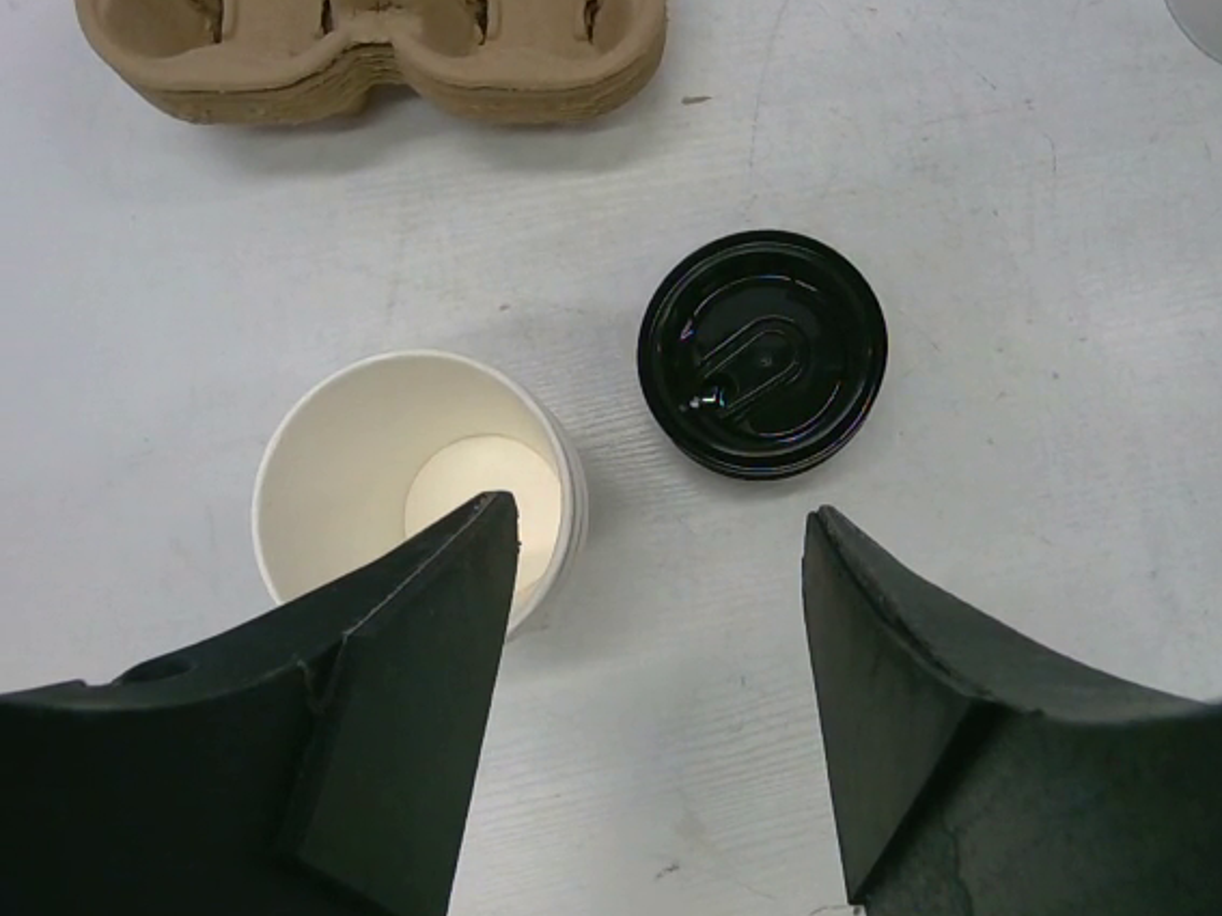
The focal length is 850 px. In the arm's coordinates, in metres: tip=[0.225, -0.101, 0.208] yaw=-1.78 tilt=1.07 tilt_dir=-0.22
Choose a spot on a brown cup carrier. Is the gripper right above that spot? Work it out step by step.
Brown cup carrier: pixel (242, 7)
Going straight down, the gripper lands at: (671, 552)
Error right in the image ≈ -0.178 m
Error up in the image ≈ 0.219 m
Image right, in the arm's axes = (cos(yaw), sin(yaw)) = (cos(-1.78), sin(-1.78)) = (-0.208, -0.978)
Image up, in the arm's axes = (-sin(yaw), cos(yaw)) = (0.978, -0.208)
Move = error right · image right + error up · image up = -0.178 · (-0.208, -0.978) + 0.219 · (0.978, -0.208) = (0.251, 0.129) m
New position = tip + move = (0.225, -0.101) + (0.251, 0.129) = (0.476, 0.028) m
Length of the move = √(0.251² + 0.129²) = 0.282 m
Lined up (within 0.02 m)? 0.282 ≥ 0.02, so no
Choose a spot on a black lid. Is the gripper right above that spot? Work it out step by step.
Black lid: pixel (764, 335)
Going straight down, the gripper lands at: (671, 552)
Error right in the image ≈ 0.034 m
Error up in the image ≈ 0.080 m
Image right, in the arm's axes = (cos(yaw), sin(yaw)) = (cos(-1.78), sin(-1.78)) = (-0.208, -0.978)
Image up, in the arm's axes = (-sin(yaw), cos(yaw)) = (0.978, -0.208)
Move = error right · image right + error up · image up = 0.034 · (-0.208, -0.978) + 0.080 · (0.978, -0.208) = (0.071, -0.050) m
New position = tip + move = (0.225, -0.101) + (0.071, -0.050) = (0.296, -0.151) m
Length of the move = √(0.071² + (-0.050)²) = 0.087 m
Lined up (within 0.02 m)? 0.087 ≥ 0.02, so no
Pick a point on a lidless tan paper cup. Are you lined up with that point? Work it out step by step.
Lidless tan paper cup: pixel (414, 432)
Going straight down, the gripper lands at: (671, 552)
Error right in the image ≈ -0.087 m
Error up in the image ≈ 0.038 m
Image right, in the arm's axes = (cos(yaw), sin(yaw)) = (cos(-1.78), sin(-1.78)) = (-0.208, -0.978)
Image up, in the arm's axes = (-sin(yaw), cos(yaw)) = (0.978, -0.208)
Move = error right · image right + error up · image up = -0.087 · (-0.208, -0.978) + 0.038 · (0.978, -0.208) = (0.055, 0.077) m
New position = tip + move = (0.225, -0.101) + (0.055, 0.077) = (0.280, -0.024) m
Length of the move = √(0.055² + 0.077²) = 0.095 m
Lined up (within 0.02 m)? 0.095 ≥ 0.02, so no
